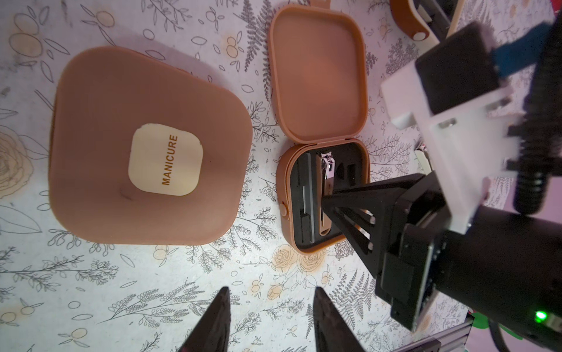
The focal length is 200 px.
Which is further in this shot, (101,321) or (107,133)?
(101,321)

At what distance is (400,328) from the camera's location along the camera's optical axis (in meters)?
0.361

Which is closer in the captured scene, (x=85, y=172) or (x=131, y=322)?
(x=85, y=172)

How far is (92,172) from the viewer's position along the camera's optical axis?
0.351 feet

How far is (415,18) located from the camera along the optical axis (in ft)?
0.666

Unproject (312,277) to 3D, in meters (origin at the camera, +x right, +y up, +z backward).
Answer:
(0.045, -0.107, -0.234)

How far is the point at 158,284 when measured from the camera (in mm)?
159

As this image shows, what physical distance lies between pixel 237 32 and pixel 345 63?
0.107 meters

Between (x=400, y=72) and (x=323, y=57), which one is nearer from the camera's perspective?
(x=400, y=72)

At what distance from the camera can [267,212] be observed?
0.192 m

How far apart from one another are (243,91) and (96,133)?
3.90 inches

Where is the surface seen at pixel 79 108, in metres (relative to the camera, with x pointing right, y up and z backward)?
(-0.098, 0.035, -0.099)

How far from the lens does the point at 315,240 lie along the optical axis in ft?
0.676

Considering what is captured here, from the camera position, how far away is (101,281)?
141 mm

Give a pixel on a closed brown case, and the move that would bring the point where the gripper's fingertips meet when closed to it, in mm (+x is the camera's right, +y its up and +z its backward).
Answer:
(145, 145), offset (-76, 71, -21)

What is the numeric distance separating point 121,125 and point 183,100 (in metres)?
0.036

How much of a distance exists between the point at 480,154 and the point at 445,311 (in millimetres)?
548

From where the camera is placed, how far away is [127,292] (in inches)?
5.89
